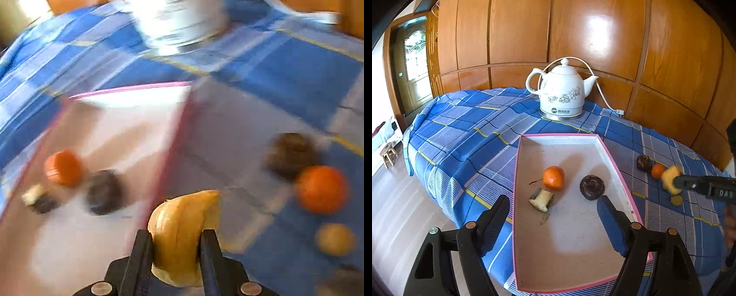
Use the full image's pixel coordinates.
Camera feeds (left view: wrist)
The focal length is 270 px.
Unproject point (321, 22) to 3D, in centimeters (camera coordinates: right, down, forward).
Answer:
(22.7, -20.8, 36.2)

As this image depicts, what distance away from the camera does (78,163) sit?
28.4 cm

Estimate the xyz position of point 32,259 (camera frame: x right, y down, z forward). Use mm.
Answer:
(-161, 118, 239)

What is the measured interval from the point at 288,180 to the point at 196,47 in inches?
10.75

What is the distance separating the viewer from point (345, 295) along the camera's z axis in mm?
129

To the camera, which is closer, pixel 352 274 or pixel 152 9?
pixel 352 274

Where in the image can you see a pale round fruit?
(335, 237)

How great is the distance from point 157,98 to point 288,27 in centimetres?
25.6

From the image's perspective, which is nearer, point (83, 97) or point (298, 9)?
point (83, 97)

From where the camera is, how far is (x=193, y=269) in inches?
4.19

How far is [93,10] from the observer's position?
785 mm

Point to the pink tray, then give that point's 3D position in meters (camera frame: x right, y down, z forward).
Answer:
(176, 140), at (-0.005, -0.008, 0.275)

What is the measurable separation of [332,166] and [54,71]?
0.583 metres

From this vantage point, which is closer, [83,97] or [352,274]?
[352,274]

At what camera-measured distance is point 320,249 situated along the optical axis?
0.591ft

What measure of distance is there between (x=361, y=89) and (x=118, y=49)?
0.423 meters

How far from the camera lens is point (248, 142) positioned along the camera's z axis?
0.264 meters

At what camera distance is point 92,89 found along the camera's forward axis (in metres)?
0.428

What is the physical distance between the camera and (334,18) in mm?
347
